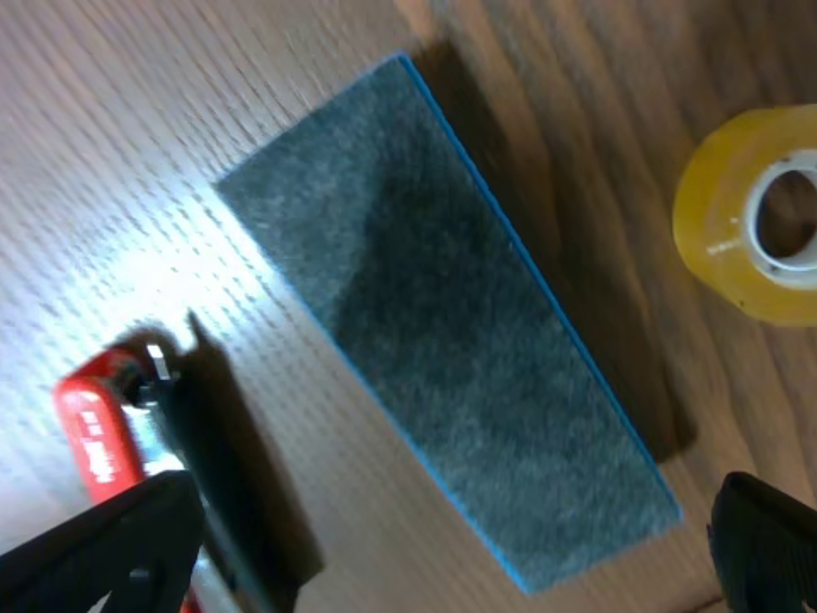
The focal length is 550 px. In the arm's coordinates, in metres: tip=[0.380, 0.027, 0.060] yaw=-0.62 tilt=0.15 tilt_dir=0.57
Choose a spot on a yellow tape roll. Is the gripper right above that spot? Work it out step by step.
Yellow tape roll: at (800, 213)
Where the gripper would land: (437, 383)
Gap right in the picture ~ 0.102 m
Gap up in the picture ~ 0.040 m
Picture right, in the arm's axes = (cos(yaw), sin(yaw)) = (cos(-0.62), sin(-0.62)) = (0.814, -0.581)
Picture up, in the arm's axes = (-sin(yaw), cos(yaw)) = (0.581, 0.814)
Move = gap right * picture right + gap up * picture up = 0.102 * (0.814, -0.581) + 0.040 * (0.581, 0.814) = (0.106, -0.027) m
Target = tip + move = (0.380, 0.027) + (0.106, -0.027) = (0.486, 0.000) m
Distance to move = sqrt(0.106**2 + (-0.027)**2) = 0.109 m
Lined up (within 0.02 m)? 0.109 >= 0.02, so no
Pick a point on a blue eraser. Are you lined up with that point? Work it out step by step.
Blue eraser: at (448, 324)
Where the gripper would land: (437, 383)
Gap right in the picture ~ 0.003 m
Gap up in the picture ~ 0.015 m
Picture right, in the arm's axes = (cos(yaw), sin(yaw)) = (cos(-0.62), sin(-0.62)) = (0.814, -0.581)
Picture up, in the arm's axes = (-sin(yaw), cos(yaw)) = (0.581, 0.814)
Move = gap right * picture right + gap up * picture up = 0.003 * (0.814, -0.581) + 0.015 * (0.581, 0.814) = (0.011, 0.010) m
Target = tip + move = (0.380, 0.027) + (0.011, 0.010) = (0.391, 0.037) m
Distance to move = sqrt(0.011**2 + 0.010**2) = 0.015 m
Lined up (within 0.02 m)? 0.015 < 0.02, so yes
